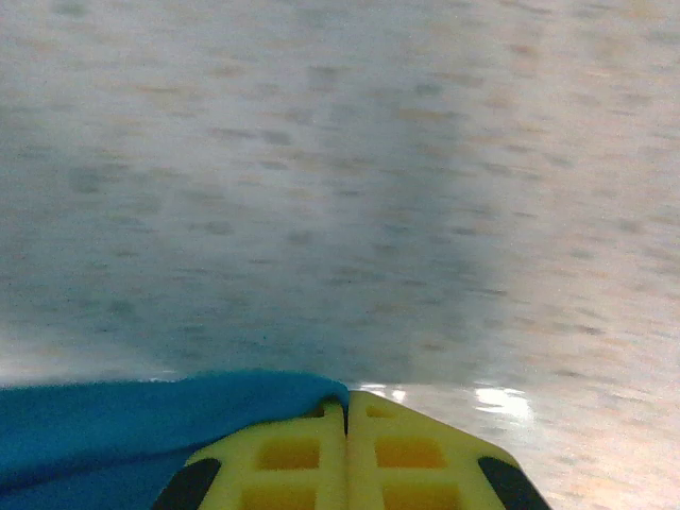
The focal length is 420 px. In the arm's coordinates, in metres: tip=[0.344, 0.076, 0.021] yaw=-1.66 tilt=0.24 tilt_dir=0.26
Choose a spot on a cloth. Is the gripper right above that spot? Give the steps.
Cloth: at (53, 461)
Spot straight below the gripper: (351, 388)
Gap right in the image ≈ -0.065 m
Gap up in the image ≈ -0.010 m
Image right, in the arm's axes = (cos(yaw), sin(yaw)) = (cos(-1.66), sin(-1.66)) = (-0.089, -0.996)
Image up, in the arm's axes = (-sin(yaw), cos(yaw)) = (0.996, -0.089)
Move = gap right × image right + gap up × image up = -0.065 × (-0.089, -0.996) + (-0.010) × (0.996, -0.089) = (-0.004, 0.066) m
Goal = tip + move = (0.344, 0.076) + (-0.004, 0.066) = (0.340, 0.142) m
Distance to move = √((-0.004)² + 0.066²) = 0.066 m
Lined up (within 0.02 m)? 0.066 ≥ 0.02, so no
